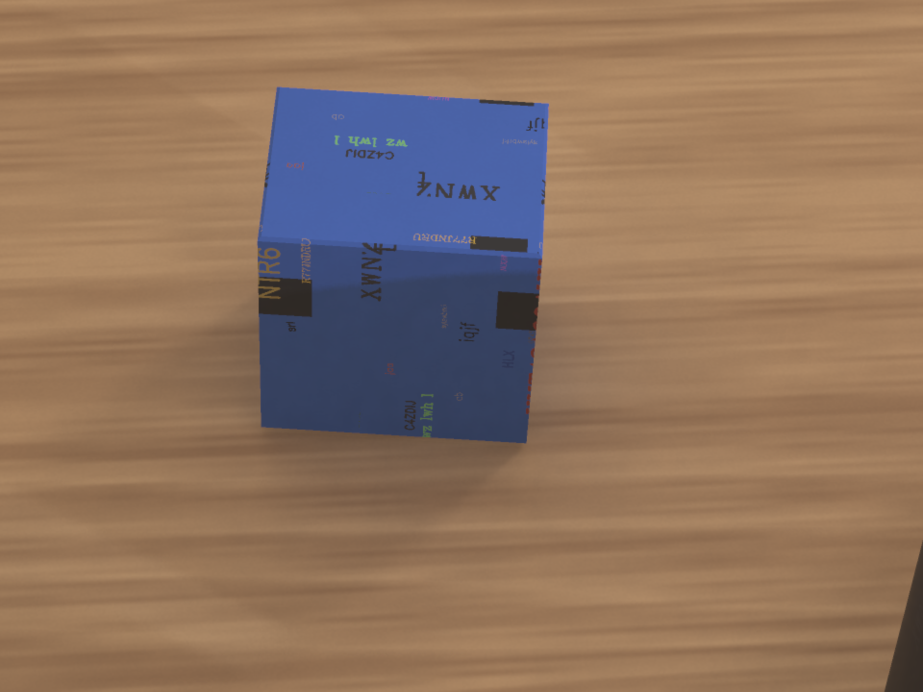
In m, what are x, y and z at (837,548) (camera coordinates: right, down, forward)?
(0.087, 0.047, 0.702)

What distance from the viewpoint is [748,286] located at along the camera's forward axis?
0.754 meters

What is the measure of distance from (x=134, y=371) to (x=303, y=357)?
53mm

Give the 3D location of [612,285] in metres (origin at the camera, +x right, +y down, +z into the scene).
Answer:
(0.038, -0.015, 0.753)

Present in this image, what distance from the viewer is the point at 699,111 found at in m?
0.794

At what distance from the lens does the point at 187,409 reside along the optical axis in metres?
0.722

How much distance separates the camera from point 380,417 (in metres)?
0.713

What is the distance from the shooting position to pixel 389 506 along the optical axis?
705 millimetres

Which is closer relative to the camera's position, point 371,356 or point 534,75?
point 371,356

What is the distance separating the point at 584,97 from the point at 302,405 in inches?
5.32

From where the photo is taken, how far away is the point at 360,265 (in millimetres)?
673

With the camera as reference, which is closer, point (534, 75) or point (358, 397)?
point (358, 397)

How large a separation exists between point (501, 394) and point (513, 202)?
0.051 metres

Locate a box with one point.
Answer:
(401, 264)

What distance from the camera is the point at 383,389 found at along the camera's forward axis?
705 millimetres

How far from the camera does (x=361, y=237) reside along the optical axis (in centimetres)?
66.9

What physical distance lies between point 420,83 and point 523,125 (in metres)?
0.107

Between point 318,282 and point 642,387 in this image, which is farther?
point 642,387
